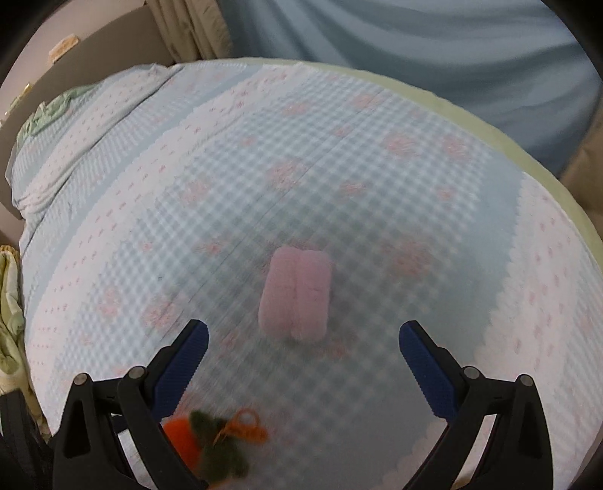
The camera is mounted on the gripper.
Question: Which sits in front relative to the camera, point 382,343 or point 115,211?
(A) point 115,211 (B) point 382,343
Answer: (B)

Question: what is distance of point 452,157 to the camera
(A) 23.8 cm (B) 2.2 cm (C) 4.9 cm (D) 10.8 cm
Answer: (A)

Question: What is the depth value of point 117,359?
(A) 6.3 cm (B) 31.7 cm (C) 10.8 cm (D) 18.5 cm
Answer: (D)

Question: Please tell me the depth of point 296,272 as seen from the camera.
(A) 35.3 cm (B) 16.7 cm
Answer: (B)

